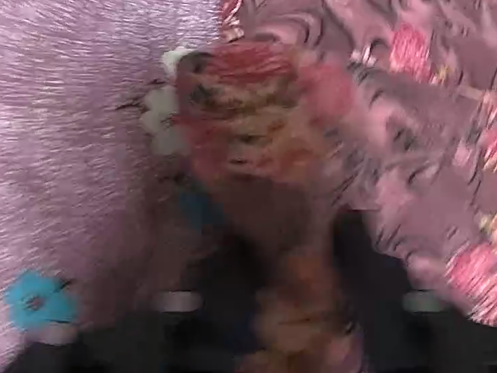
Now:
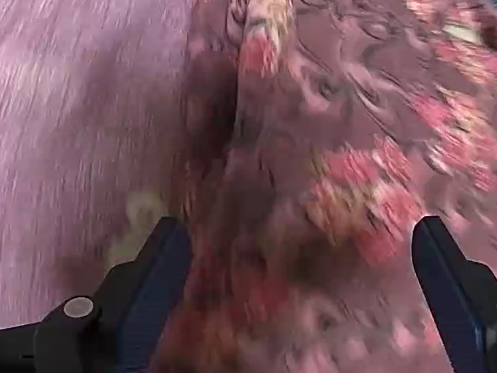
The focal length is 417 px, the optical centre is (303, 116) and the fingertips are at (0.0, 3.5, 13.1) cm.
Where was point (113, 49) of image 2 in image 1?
out of view
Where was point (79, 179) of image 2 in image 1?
[111, 33]
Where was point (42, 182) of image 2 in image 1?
[74, 36]
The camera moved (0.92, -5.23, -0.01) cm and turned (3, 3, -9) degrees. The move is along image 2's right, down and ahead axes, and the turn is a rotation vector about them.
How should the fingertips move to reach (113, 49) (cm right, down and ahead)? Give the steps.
In image 1: out of view, so can't triangulate
Depth ≈ 14.5 cm
Right of the camera ≈ -7.2 cm
Down from the camera ≈ -2.5 cm
From the fingertips = (right, down, depth) - fingertips = (-7.2, -2.5, 14.5) - (0.0, 3.5, 13.1) = (-7.2, -6.0, 1.4) cm
Between the fingers? no
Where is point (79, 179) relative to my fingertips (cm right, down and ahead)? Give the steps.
In image 1: (111, 33)
Lens distortion: too large to triangulate
Depth ≈ 12.3 cm
Right of the camera ≈ -7.4 cm
Down from the camera ≈ 2.1 cm
From the fingertips = (right, down, depth) - fingertips = (-7.4, 2.1, 12.3) - (0.0, 3.5, 13.1) = (-7.4, -1.4, -0.8) cm
Between the fingers? no
